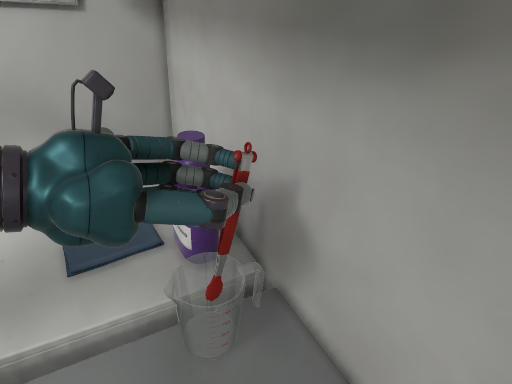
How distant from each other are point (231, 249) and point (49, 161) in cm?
54.1

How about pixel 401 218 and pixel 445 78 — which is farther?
pixel 401 218

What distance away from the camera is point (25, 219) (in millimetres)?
297

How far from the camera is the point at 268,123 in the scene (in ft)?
1.953

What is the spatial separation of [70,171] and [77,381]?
390 mm

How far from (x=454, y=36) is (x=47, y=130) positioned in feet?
3.729

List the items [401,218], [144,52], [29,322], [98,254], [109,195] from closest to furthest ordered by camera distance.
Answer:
[109,195] → [401,218] → [29,322] → [98,254] → [144,52]

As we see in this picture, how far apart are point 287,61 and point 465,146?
304 mm

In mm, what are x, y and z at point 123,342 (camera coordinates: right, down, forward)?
(-267, 303, 646)

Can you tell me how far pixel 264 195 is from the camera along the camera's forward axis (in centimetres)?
66.7

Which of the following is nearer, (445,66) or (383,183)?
(445,66)

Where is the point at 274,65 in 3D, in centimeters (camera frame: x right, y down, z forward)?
(3.1, -21.3, 54.1)

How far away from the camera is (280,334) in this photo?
0.598 metres

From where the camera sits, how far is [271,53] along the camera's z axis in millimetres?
542

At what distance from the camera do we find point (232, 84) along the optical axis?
69.6 cm

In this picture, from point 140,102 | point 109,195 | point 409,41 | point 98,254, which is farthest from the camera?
point 140,102

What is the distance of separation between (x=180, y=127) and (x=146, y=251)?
1.686 ft

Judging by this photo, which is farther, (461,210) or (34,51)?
(34,51)

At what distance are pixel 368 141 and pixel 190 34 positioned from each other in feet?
2.191

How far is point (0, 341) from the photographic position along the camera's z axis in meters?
0.554

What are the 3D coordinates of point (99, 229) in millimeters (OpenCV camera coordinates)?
(-145, 35, 297)

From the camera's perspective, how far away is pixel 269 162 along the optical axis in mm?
621

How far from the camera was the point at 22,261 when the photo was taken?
0.719 meters
